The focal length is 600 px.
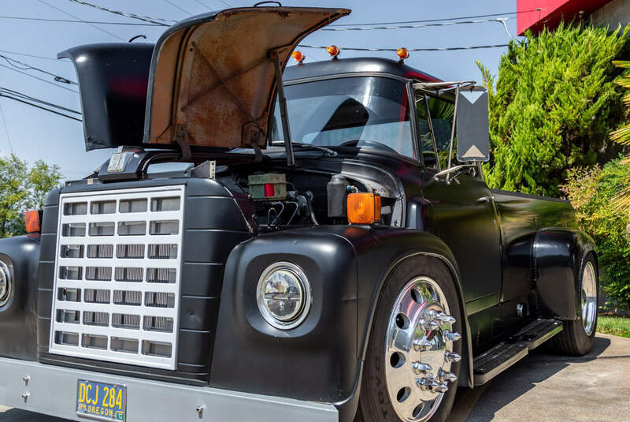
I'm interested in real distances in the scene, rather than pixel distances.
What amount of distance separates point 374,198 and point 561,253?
2.79m

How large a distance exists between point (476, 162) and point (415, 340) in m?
1.65

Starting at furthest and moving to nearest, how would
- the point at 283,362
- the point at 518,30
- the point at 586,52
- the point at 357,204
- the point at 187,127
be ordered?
the point at 518,30
the point at 586,52
the point at 187,127
the point at 357,204
the point at 283,362

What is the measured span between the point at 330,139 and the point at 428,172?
702 millimetres

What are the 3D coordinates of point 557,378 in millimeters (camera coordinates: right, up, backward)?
(1995, -1371, -4918)

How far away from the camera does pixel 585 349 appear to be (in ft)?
19.1

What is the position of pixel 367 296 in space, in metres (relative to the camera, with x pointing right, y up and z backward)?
(0.23, -0.38, -2.62)

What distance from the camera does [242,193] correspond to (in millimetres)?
2857

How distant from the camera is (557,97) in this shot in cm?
1090

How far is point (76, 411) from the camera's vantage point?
112 inches

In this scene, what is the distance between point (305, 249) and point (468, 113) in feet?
5.78

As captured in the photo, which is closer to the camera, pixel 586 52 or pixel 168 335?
pixel 168 335

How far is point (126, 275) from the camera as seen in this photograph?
2910 millimetres

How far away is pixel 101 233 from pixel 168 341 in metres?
0.69

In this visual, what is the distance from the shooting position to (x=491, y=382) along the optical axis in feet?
15.8

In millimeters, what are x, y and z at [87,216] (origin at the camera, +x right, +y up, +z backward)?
(-1164, -28, -3068)

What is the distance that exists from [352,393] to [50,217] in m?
1.89

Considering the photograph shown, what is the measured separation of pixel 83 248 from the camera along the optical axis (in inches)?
121

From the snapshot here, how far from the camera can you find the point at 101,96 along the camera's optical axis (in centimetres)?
353

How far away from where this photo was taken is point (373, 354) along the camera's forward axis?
8.89 ft

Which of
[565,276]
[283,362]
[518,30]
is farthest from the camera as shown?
[518,30]

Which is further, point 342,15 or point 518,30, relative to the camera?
point 518,30

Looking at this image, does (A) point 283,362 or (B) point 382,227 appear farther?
(B) point 382,227
